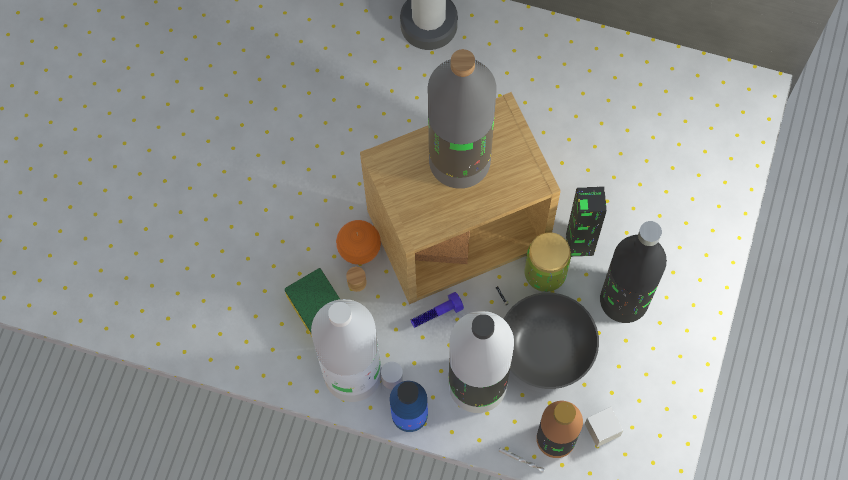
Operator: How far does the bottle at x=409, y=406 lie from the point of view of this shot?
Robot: about 2.10 m
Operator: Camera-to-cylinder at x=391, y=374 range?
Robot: about 2.19 m
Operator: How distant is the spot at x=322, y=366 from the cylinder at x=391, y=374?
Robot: about 0.14 m
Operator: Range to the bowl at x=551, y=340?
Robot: about 2.25 m
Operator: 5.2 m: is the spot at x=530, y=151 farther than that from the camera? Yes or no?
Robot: no
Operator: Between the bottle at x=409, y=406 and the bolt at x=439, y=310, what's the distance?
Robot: about 0.20 m
